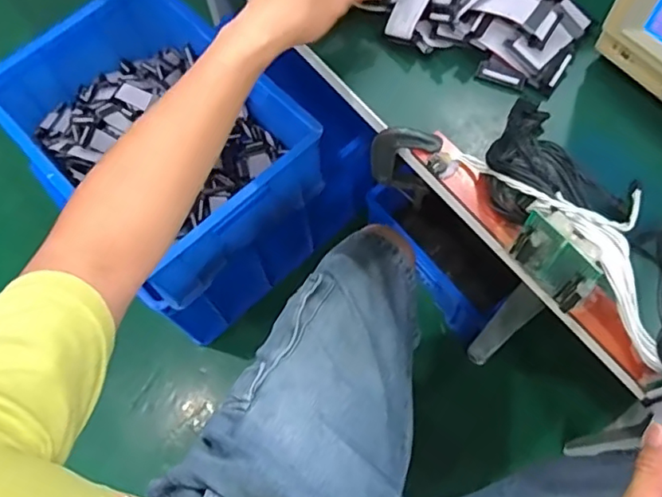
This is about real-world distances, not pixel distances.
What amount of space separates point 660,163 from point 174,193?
414 mm

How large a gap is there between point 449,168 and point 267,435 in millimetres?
306

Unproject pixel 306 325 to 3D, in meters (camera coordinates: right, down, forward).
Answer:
(-0.028, 0.089, 0.636)

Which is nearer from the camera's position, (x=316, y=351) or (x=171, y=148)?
(x=171, y=148)

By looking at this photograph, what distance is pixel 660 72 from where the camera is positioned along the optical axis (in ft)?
1.567

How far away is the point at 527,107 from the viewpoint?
507mm

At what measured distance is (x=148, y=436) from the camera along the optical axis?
1175 millimetres

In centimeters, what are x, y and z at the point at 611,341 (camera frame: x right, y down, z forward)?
(21.4, 7.1, 42.3)

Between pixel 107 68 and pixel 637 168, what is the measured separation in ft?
3.081

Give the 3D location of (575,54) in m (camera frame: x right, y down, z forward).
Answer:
(0.230, -0.182, 0.534)

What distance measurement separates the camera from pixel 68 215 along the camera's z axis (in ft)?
1.443

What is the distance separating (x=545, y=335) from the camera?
1.098 metres

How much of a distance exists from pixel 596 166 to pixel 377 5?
0.831 feet

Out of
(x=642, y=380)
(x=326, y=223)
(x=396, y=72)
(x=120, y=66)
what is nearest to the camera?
(x=642, y=380)

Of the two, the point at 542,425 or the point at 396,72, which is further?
the point at 542,425

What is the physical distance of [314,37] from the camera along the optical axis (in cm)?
48.3

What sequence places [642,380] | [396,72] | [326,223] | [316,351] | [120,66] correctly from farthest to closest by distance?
1. [326,223]
2. [120,66]
3. [316,351]
4. [396,72]
5. [642,380]

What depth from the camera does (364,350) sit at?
62.4 centimetres

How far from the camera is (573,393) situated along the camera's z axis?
3.585ft

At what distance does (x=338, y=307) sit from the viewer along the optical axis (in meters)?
0.656

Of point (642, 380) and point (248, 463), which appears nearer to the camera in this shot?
point (642, 380)

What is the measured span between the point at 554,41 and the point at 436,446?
841 millimetres

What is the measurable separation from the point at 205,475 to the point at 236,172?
0.609m
